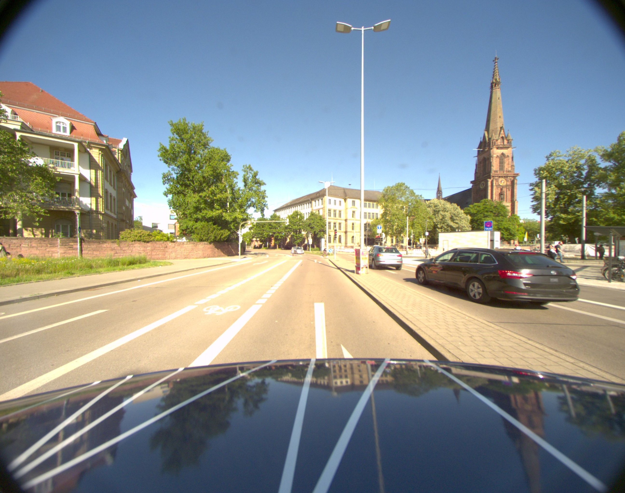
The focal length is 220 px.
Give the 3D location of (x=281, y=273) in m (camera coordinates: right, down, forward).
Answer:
(-2.16, 1.59, 14.44)

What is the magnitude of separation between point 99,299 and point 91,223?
103 feet

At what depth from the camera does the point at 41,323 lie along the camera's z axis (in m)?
5.32

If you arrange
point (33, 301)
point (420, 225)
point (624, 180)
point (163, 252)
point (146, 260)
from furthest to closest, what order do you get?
point (420, 225), point (624, 180), point (163, 252), point (146, 260), point (33, 301)

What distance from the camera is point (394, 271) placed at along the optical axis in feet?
46.2

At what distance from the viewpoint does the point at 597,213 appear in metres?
35.7

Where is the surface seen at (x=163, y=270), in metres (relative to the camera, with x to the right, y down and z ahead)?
(-10.85, 1.55, 15.83)

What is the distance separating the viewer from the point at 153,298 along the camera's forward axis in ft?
25.5

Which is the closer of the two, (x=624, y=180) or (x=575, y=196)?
(x=624, y=180)

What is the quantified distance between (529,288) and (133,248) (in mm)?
29896

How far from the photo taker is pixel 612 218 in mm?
34238

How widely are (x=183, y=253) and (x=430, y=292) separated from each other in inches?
1120

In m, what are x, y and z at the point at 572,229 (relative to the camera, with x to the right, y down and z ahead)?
(49.95, -3.79, 42.36)

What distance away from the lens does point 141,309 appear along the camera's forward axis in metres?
6.35

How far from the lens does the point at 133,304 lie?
6.87m

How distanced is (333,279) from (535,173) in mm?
59566

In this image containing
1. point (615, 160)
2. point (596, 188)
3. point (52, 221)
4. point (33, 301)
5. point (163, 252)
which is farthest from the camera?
point (596, 188)

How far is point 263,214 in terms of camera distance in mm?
35947

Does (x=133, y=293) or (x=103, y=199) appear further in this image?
(x=103, y=199)

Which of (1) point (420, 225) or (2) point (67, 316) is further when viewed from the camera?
(1) point (420, 225)

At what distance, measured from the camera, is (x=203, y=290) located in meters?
8.94

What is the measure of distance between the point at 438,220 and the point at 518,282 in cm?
6640

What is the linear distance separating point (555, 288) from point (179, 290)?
11.4 m
